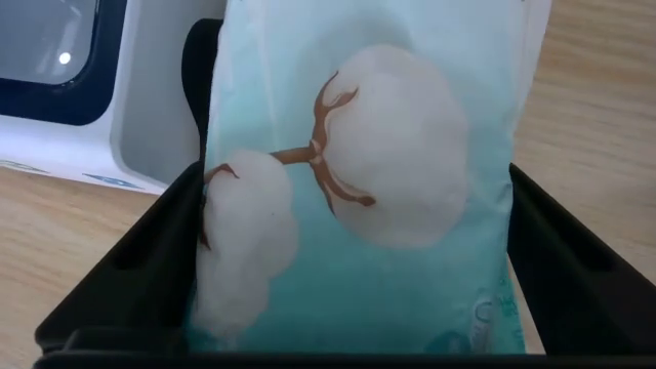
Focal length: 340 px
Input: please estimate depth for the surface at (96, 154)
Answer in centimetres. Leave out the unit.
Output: 10
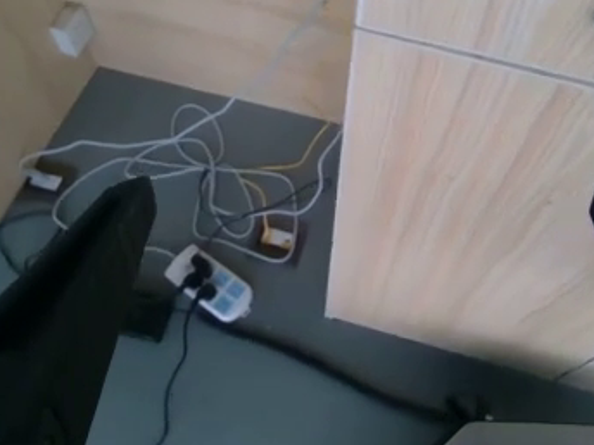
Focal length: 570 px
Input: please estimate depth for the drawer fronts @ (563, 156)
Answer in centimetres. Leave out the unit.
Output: 49
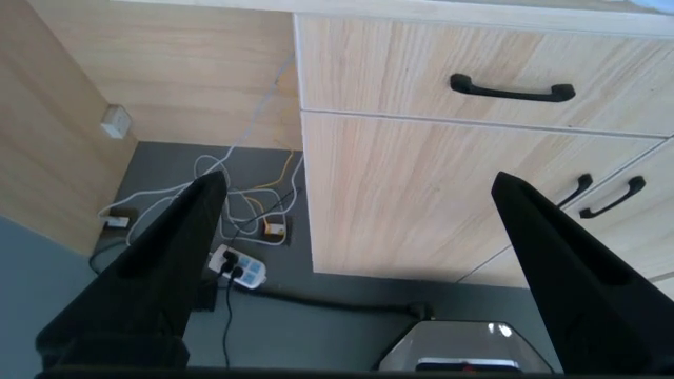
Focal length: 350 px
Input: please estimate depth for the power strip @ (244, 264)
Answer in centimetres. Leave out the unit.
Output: 104
